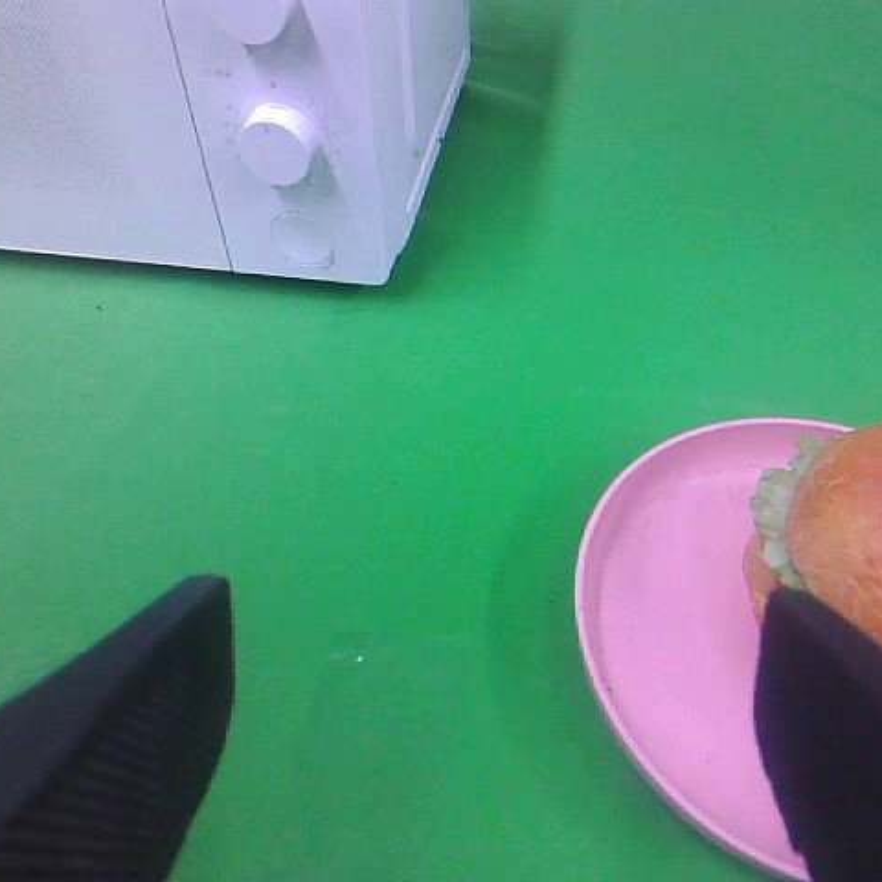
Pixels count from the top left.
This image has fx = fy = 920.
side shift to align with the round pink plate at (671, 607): Right by 7.6 cm.
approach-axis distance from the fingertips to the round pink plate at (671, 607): 23.8 cm.
